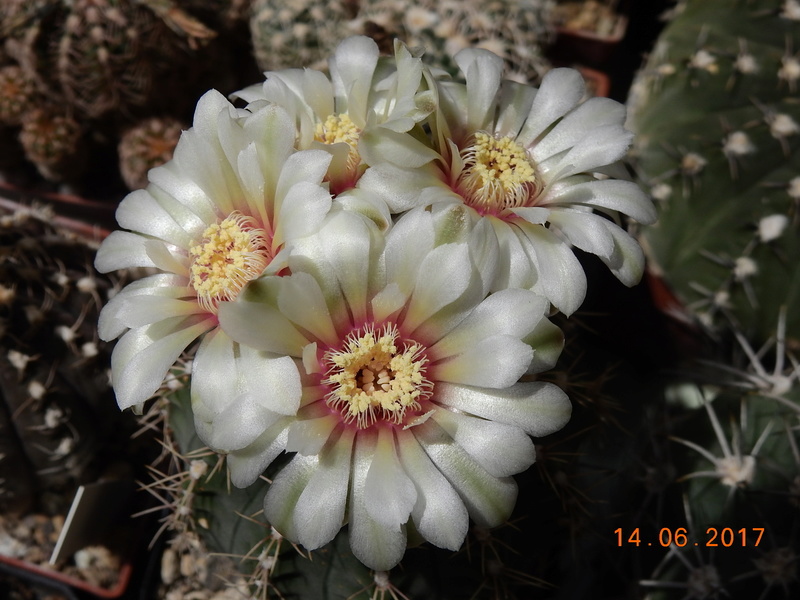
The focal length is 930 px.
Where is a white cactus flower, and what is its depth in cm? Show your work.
Pixel: (381, 386)
Opposite edges: (204, 440), (558, 329)
Size in the image = sqrt((558 - 204)^2 + (440 - 329)^2) = 371 px
Physical size ≈ 5.2 cm
Depth = focal length * physical size / size in the image = 930 * 5.2 / 371 = 13.0 cm
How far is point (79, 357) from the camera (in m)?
0.207
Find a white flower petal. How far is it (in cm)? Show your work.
Pixel: (361, 522)
Opposite edges: (358, 435), (381, 570)
Size in the image = sqrt((381 - 358)^2 + (570 - 435)^2) = 137 px
Physical size ≈ 1.9 cm
Depth = focal length * physical size / size in the image = 930 * 1.9 / 137 = 12.9 cm
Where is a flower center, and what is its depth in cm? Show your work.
Pixel: (376, 377)
Opposite edges: (324, 383), (426, 369)
Size in the image = sqrt((426 - 324)^2 + (383 - 369)^2) = 103 px
Physical size ≈ 1.5 cm
Depth = focal length * physical size / size in the image = 930 * 1.5 / 103 = 13.5 cm
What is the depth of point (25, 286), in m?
0.200
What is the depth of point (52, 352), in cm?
20.3
